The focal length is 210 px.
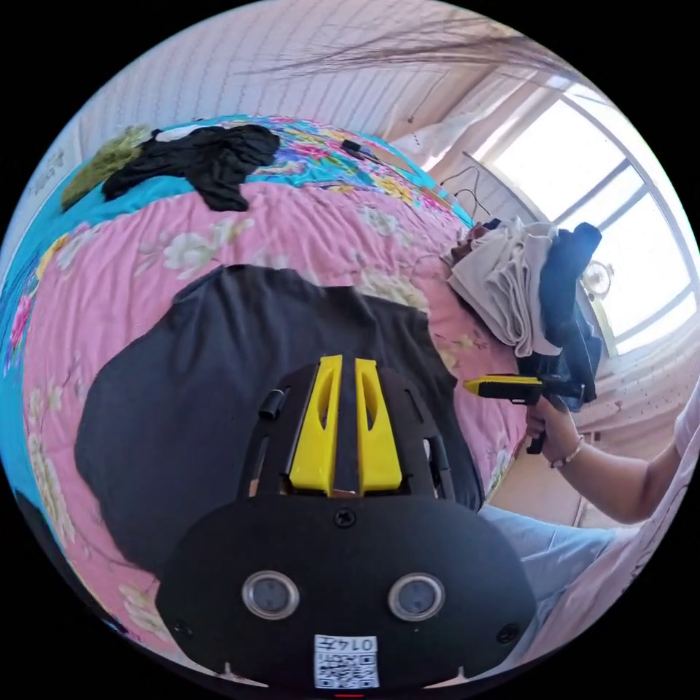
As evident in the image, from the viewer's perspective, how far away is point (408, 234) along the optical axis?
46.4 cm

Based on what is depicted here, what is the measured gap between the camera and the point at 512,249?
1.161ft

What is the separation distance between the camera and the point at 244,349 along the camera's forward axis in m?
0.223

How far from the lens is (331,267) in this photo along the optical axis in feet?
1.069

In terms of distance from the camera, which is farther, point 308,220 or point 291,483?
point 308,220

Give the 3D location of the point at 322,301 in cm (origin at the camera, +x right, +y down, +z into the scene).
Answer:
(-4.6, -8.2, 29.8)

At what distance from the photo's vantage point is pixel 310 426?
7.8 centimetres

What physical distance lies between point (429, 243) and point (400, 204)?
0.666ft

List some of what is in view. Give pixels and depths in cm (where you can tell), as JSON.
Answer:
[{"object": "bright window", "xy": [598, 211]}, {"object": "black garment", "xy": [204, 157]}, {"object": "gray short sleeve", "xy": [219, 364], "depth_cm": 20.2}, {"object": "turquoise sheet", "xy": [44, 233]}]

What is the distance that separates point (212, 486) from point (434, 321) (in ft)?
1.412

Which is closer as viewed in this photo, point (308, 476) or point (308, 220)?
point (308, 476)

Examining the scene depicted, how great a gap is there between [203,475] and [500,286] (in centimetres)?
57.4

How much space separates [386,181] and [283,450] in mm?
880

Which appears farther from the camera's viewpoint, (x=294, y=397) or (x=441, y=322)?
(x=441, y=322)

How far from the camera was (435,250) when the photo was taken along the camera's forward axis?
495 mm

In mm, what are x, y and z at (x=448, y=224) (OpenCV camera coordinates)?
(374, -519, 664)

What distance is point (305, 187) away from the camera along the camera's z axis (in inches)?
16.09

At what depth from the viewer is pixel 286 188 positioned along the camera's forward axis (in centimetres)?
36.6
